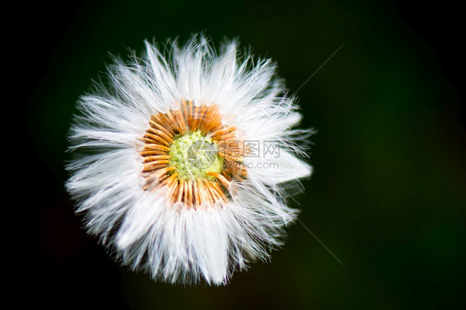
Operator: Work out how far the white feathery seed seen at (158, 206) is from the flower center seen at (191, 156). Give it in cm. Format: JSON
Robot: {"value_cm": 0.8}
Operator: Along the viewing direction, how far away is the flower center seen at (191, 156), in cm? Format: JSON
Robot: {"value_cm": 6.7}
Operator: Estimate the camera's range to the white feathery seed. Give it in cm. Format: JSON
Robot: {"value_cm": 6.4}
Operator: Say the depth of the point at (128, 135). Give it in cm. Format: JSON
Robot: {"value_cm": 6.5}
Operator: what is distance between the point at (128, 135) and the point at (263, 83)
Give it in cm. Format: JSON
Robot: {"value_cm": 1.8}
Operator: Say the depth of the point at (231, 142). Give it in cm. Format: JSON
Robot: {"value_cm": 6.9}
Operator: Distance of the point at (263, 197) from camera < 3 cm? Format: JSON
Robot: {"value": false}
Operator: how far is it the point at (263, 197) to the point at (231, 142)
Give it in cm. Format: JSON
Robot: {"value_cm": 0.8}
